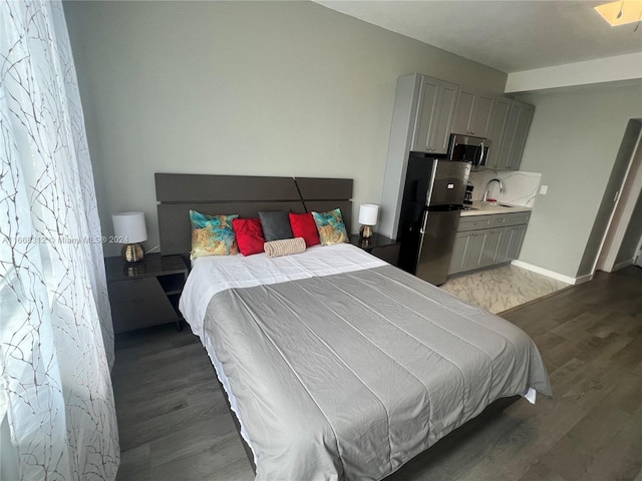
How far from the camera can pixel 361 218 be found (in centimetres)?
320

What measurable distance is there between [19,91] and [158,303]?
65.1 inches

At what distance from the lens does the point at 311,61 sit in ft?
8.92

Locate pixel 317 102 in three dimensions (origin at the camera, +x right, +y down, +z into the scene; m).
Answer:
(-0.04, -1.39, 2.87)

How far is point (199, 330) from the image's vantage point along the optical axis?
188 cm

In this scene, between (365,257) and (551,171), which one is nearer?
(365,257)

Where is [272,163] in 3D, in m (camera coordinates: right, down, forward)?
(-0.48, -0.75, 2.80)

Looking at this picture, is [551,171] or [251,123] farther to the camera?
[551,171]

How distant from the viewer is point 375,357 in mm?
1314

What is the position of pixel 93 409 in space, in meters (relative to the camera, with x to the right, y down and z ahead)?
(-0.96, 0.71, 1.20)

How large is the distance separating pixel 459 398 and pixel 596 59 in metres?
4.22

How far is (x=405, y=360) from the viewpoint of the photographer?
1.31 metres

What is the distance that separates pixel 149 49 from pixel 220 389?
249 centimetres

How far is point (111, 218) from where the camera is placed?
2.27m

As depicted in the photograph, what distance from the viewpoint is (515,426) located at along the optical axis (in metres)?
1.72

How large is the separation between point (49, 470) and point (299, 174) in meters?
2.60

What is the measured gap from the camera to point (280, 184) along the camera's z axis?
284 centimetres

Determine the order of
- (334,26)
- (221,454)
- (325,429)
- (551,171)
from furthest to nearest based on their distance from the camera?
1. (551,171)
2. (334,26)
3. (221,454)
4. (325,429)

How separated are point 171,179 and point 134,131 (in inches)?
16.7

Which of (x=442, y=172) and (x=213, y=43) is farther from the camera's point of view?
(x=442, y=172)

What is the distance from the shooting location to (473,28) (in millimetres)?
2775

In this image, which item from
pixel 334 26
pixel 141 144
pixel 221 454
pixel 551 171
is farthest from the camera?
pixel 551 171

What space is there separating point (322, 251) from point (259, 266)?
686mm
